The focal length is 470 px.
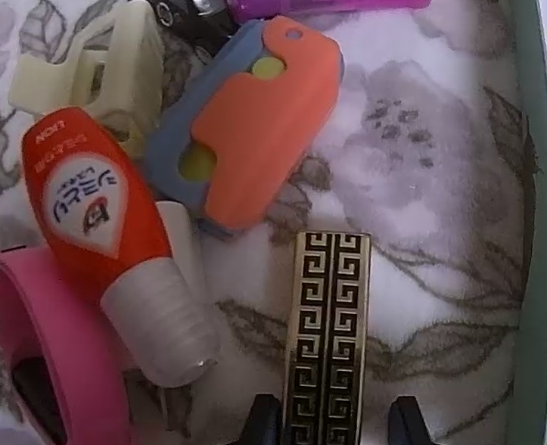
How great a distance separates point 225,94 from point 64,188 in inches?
2.23

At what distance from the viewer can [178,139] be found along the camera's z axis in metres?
0.13

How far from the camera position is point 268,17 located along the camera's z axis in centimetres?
15.1

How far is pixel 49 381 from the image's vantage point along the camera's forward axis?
122 mm

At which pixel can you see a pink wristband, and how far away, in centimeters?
(65, 359), 9.3 centimeters

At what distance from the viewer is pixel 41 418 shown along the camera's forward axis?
0.11 m

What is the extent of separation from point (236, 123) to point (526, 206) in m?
0.09

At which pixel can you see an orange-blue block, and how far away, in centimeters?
(247, 132), 13.1 centimeters

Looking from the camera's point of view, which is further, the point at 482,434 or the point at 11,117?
the point at 11,117

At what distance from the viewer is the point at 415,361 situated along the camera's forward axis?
123 millimetres

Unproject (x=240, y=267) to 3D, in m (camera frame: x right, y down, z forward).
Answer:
(-0.010, 0.013, 0.138)

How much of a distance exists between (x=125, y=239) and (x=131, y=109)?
0.05 m

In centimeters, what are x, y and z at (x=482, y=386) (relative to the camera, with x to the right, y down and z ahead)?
(6.0, 4.6, 11.8)

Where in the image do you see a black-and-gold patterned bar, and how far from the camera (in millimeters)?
(326, 378), 111 millimeters

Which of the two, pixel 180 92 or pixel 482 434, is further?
pixel 180 92

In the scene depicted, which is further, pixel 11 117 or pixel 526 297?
pixel 11 117

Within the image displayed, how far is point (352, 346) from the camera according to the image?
11.3cm

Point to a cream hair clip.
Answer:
[103,79]

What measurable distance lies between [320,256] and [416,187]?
4.3cm

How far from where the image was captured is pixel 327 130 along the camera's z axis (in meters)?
0.15

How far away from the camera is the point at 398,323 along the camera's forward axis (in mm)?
127

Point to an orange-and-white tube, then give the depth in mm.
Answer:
[110,222], 97 mm
